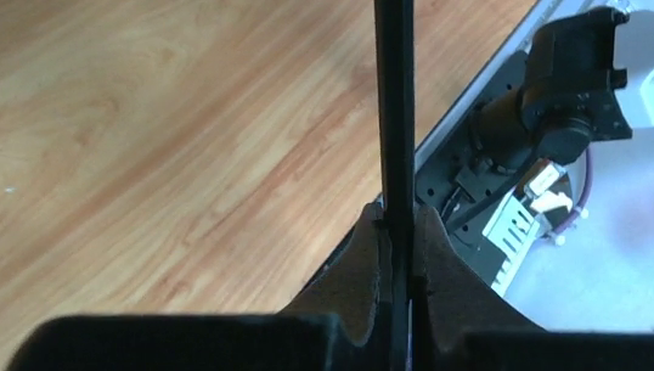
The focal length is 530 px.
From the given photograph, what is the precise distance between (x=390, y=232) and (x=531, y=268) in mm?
360

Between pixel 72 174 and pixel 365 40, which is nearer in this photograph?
pixel 72 174

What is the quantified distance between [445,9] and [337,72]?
13.8 cm

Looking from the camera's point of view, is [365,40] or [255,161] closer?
[255,161]

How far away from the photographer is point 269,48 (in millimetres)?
389

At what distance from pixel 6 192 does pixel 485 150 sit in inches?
12.66

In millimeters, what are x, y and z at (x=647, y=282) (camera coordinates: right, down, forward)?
(316, 98, 483)

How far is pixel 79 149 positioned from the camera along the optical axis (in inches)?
12.97

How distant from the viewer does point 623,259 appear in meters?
0.477

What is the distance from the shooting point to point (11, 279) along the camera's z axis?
30.4 centimetres

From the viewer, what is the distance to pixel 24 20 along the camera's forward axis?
333mm

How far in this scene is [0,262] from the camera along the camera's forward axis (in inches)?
11.97

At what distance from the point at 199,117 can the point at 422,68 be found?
190 millimetres

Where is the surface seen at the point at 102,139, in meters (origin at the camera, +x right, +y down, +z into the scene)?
(-0.131, -0.028, 0.335)

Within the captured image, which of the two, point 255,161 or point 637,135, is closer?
point 255,161

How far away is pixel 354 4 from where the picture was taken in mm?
427

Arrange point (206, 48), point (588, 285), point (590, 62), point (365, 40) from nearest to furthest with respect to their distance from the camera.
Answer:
point (590, 62), point (206, 48), point (365, 40), point (588, 285)

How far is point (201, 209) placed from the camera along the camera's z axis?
34.7 centimetres

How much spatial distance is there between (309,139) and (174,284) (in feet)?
0.429

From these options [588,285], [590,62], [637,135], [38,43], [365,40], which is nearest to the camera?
[590,62]

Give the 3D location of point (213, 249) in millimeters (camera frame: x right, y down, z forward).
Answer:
(-69, 39, 344)

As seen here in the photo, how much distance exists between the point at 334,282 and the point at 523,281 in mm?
377

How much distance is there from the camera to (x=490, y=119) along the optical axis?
40.8 cm
